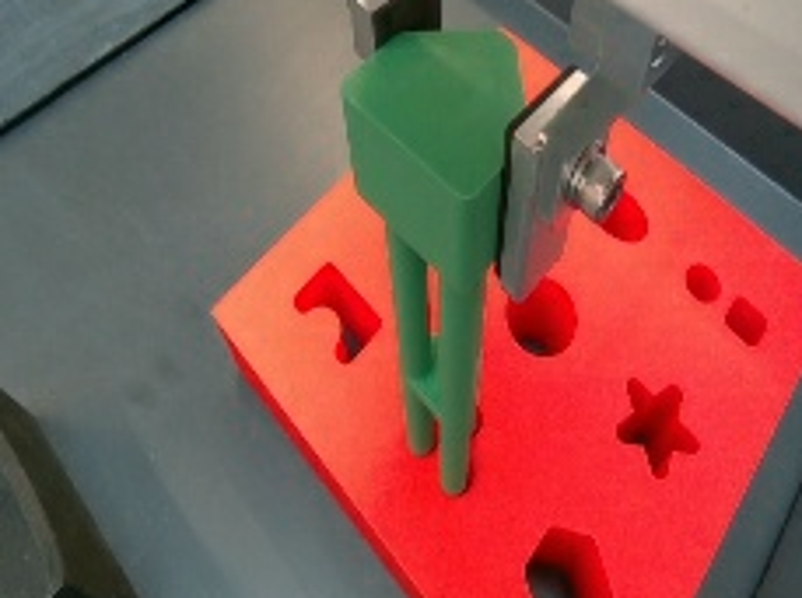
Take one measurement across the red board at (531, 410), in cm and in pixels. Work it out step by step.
Physical size: about 23.3 cm
Edges: (385, 557), (732, 211)
Size in pixels = sqrt((732 - 385)^2 + (557 - 211)^2) = 490 px
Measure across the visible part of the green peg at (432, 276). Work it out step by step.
Physical size: about 14.0 cm
Edges: (432, 33), (432, 445)
Size in pixels = 445 - 33 = 412 px
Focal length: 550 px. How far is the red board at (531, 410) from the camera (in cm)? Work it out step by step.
Depth = focal length * physical size / size in pixels = 550 * 23.3 / 490 = 26.2 cm
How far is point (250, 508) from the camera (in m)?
0.285
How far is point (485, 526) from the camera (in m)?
0.234
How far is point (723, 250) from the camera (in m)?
0.293
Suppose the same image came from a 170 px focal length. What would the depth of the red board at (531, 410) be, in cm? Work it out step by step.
Depth = focal length * physical size / size in pixels = 170 * 23.3 / 490 = 8.1 cm
